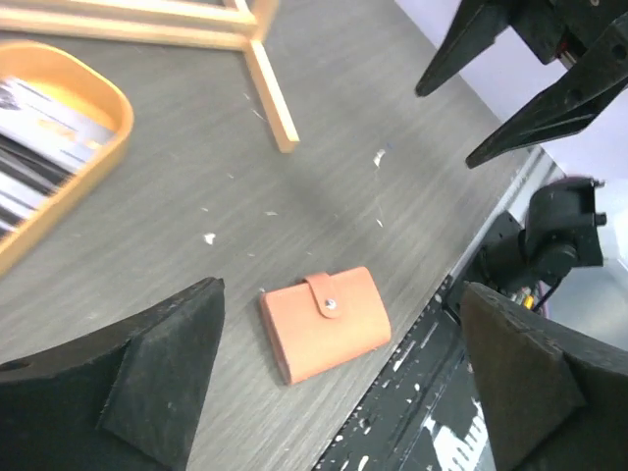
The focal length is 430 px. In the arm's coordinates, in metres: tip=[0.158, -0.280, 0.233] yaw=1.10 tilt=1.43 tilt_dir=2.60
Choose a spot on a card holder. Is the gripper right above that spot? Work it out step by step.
Card holder: pixel (324, 314)
Going straight down, the gripper lands at: (207, 393)
Gap right in the picture: about 0.079 m
Gap up in the picture: about 0.066 m
Picture right, in the arm's axes = (cos(yaw), sin(yaw)) = (cos(1.10), sin(1.10)) = (0.454, 0.891)
Picture up, in the arm's axes = (-sin(yaw), cos(yaw)) = (-0.891, 0.454)
Move = gap right * picture right + gap up * picture up = 0.079 * (0.454, 0.891) + 0.066 * (-0.891, 0.454) = (-0.023, 0.100) m
Goal = tip + move = (0.158, -0.280) + (-0.023, 0.100) = (0.135, -0.180) m
Length of the move = sqrt((-0.023)^2 + 0.100^2) = 0.103 m
Lined up (within 0.02 m)? 0.103 >= 0.02, so no
